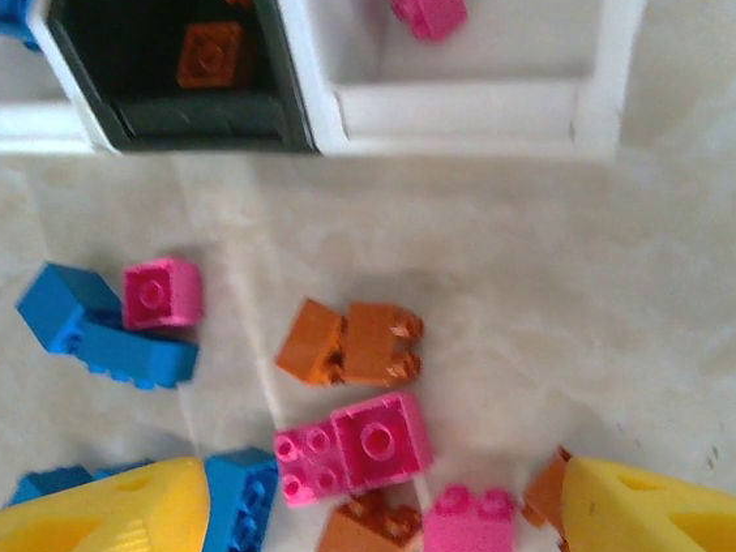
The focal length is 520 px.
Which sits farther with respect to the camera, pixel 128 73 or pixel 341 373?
pixel 128 73

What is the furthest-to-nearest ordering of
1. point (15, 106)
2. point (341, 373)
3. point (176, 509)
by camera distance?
point (15, 106) > point (341, 373) > point (176, 509)

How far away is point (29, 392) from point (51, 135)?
151 millimetres

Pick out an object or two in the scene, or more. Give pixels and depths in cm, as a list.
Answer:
- worktop [644,311]: 19.5 cm
- pink brick [380,443]: 20.3 cm

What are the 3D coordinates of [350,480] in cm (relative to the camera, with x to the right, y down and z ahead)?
(-0.7, 8.1, 20.1)

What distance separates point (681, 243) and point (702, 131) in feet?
0.152

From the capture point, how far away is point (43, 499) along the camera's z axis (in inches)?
2.92

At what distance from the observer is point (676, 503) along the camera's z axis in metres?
0.070

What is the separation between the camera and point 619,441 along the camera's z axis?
190mm

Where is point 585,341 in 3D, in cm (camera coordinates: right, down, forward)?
(8.7, 2.6, 20.1)

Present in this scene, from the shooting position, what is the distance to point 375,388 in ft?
0.750

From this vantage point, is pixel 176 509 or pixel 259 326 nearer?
pixel 176 509

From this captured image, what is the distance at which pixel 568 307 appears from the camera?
20.6 cm

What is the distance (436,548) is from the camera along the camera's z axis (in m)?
0.177

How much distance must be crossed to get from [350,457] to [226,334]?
3.85 inches

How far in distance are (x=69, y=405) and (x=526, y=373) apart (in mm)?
253

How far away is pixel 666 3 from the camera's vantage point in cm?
21.3

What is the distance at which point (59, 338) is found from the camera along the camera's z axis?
26.3 centimetres
